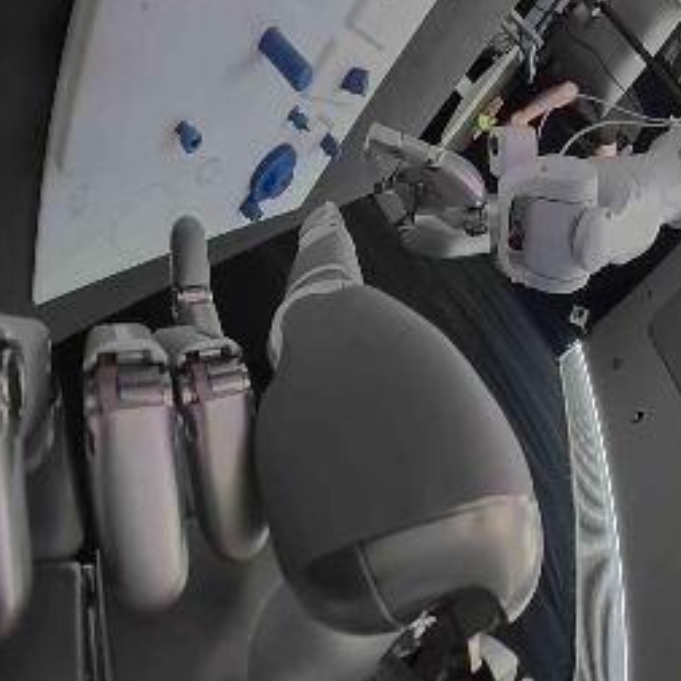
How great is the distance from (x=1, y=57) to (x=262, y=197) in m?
0.26

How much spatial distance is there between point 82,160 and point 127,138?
0.091 ft

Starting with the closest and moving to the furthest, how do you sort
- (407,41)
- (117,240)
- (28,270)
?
(28,270), (117,240), (407,41)

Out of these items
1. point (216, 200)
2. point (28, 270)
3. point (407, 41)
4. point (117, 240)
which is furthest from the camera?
point (407, 41)

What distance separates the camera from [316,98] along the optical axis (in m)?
0.30

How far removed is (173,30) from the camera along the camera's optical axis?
13.7 cm

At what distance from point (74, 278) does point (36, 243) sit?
4.6 cm

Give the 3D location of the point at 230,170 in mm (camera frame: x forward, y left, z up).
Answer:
(280, 91, 114)

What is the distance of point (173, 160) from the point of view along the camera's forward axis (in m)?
0.22

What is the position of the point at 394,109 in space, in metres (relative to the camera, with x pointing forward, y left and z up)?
(0.522, -0.092, 0.286)

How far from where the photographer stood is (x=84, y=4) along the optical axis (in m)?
0.10

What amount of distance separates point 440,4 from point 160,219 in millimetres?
395

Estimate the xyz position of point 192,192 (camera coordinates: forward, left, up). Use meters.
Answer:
(0.261, 0.116, 0.093)

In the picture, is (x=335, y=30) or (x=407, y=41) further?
(x=407, y=41)

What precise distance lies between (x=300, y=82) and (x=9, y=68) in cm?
15.5

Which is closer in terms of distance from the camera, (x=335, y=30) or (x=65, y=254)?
(x=65, y=254)

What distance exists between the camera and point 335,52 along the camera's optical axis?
26.8cm

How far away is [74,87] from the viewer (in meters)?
0.12

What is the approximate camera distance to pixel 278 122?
0.28m

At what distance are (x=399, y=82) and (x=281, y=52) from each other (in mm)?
338

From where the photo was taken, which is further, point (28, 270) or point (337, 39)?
point (337, 39)

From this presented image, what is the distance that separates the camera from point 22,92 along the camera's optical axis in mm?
110

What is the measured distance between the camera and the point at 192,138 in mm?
182
